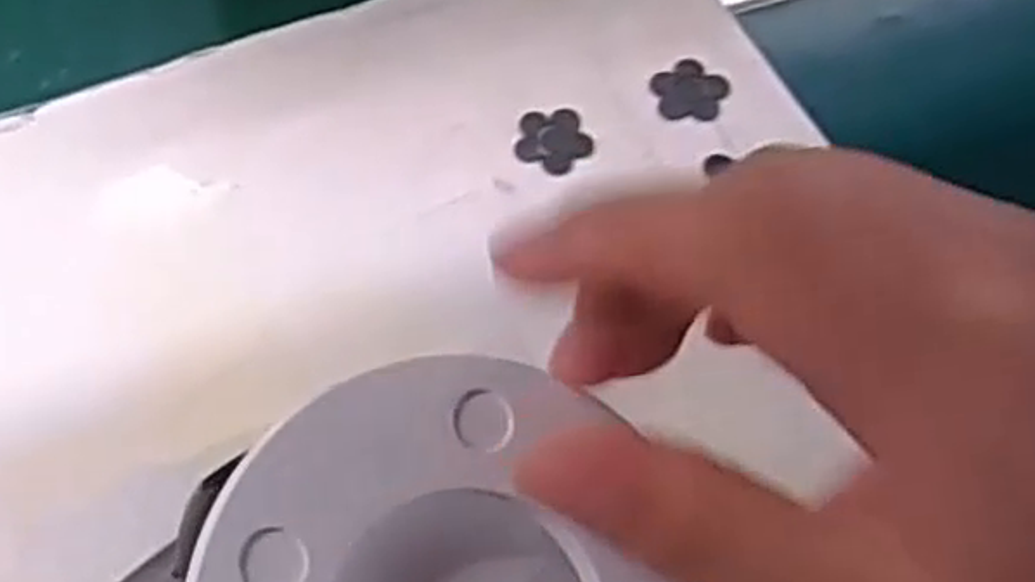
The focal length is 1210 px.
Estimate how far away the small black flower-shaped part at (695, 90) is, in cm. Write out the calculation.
Edges: (648, 89), (732, 89)
Real span ≈ 2.9 cm
Span in the image = 732 − 648 = 84 px
Distance = focal length × real span ÷ span in the image = 1210 × 2.9 ÷ 84 = 41.8 cm
